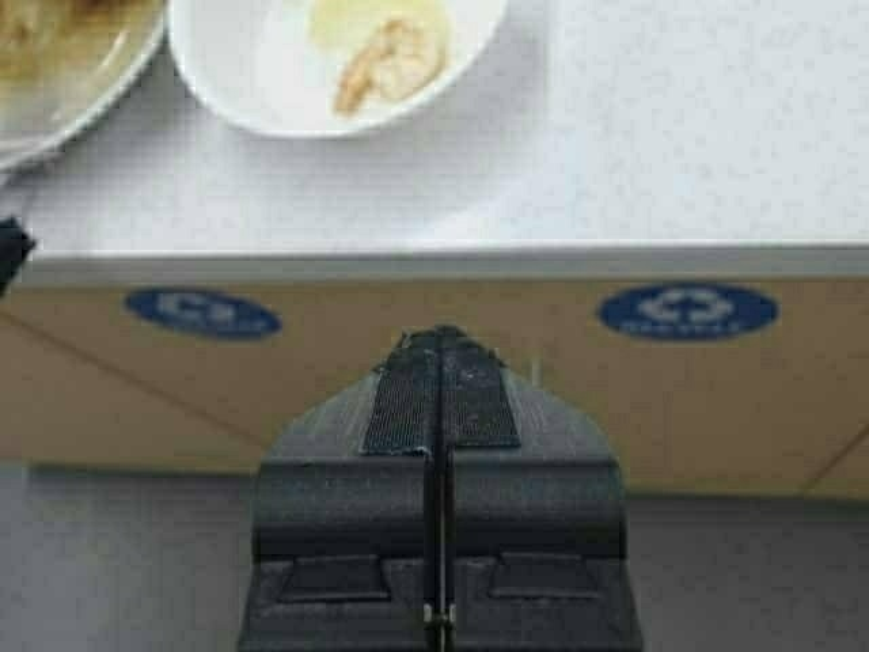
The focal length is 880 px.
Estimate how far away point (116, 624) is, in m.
1.262
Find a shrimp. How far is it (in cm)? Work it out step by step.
Pixel: (402, 57)
Opposite edges: (345, 114), (430, 30)
Size in the image = √((430 - 345)² + (114 - 30)²) = 120 px
True size ≈ 5.5 cm
Depth = focal length × true size / size in the image = 880 × 5.5 / 120 = 40.3 cm
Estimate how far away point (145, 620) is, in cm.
125.6
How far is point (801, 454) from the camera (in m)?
0.797
